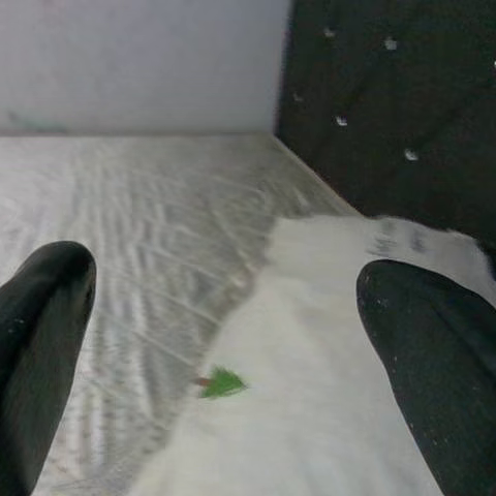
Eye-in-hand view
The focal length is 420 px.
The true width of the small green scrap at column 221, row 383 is 4.0 cm.
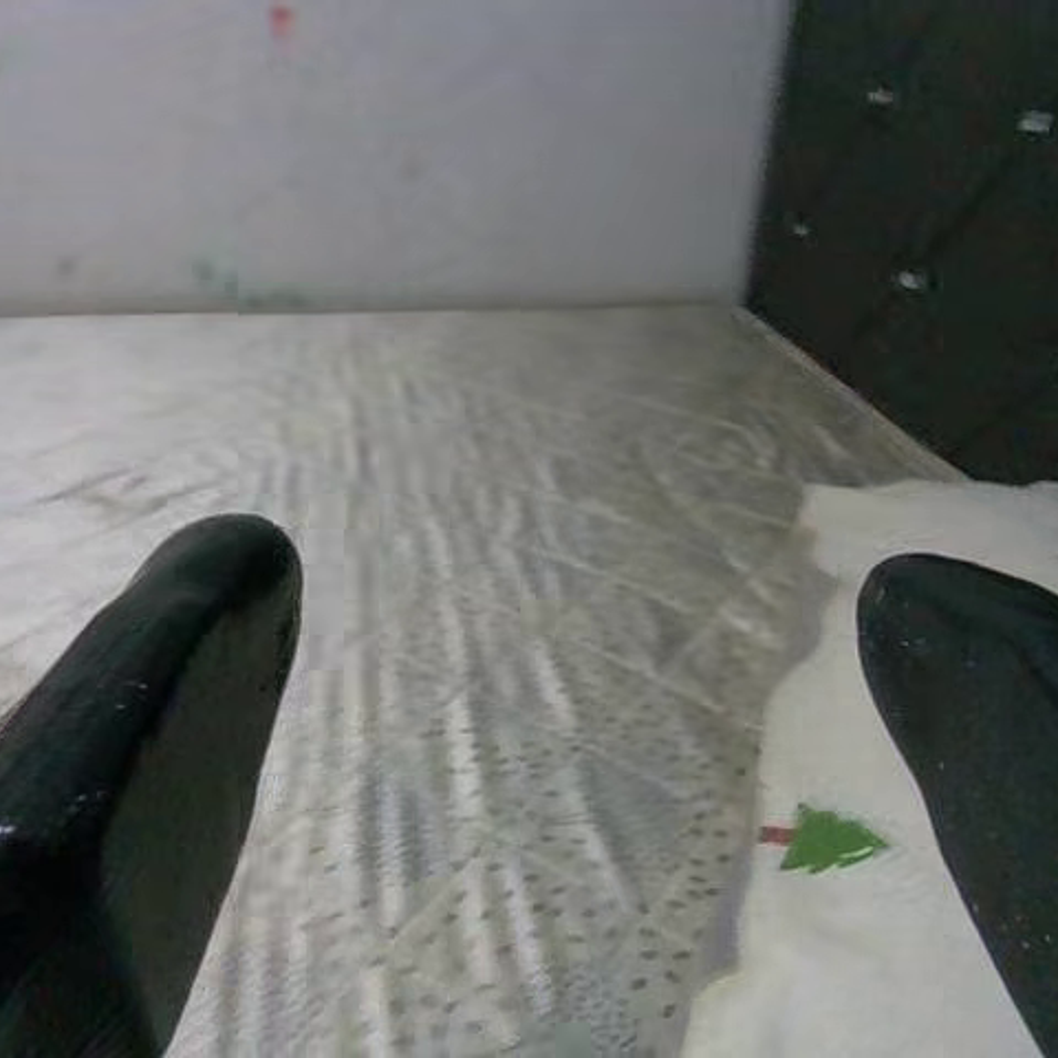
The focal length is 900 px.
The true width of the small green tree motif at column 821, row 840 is 3.6 cm.
